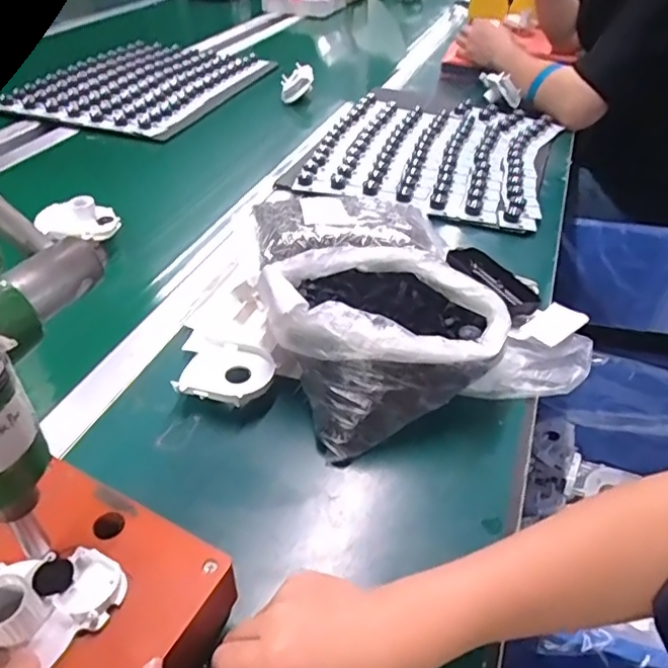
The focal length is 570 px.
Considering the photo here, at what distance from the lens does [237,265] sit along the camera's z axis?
0.648m

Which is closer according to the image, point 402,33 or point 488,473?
point 488,473

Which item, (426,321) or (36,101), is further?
(36,101)

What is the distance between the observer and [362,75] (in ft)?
6.667

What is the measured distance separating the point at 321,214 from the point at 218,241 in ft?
0.484

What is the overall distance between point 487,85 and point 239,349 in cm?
81.6

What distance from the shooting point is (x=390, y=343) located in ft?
1.495

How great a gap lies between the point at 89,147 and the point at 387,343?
2.407ft

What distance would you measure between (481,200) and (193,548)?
59.8cm

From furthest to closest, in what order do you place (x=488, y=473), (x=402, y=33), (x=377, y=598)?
1. (x=402, y=33)
2. (x=488, y=473)
3. (x=377, y=598)

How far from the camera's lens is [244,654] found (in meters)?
0.294

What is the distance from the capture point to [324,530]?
414 mm

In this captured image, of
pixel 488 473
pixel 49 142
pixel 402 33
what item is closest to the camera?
pixel 488 473

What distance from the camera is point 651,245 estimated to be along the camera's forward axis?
104.1 cm

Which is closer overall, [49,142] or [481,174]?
[481,174]

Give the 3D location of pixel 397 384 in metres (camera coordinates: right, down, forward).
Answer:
(0.050, 0.040, 0.457)

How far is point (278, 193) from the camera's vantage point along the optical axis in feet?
2.643

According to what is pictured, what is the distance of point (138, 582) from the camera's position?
0.313 meters

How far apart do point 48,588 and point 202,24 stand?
5.575 feet

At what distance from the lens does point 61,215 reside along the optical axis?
0.659m

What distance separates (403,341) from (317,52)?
1691mm

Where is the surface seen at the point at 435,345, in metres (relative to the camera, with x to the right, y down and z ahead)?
(0.081, 0.009, 0.460)

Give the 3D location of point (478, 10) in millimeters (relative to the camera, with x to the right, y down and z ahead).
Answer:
(368, -826, 1468)
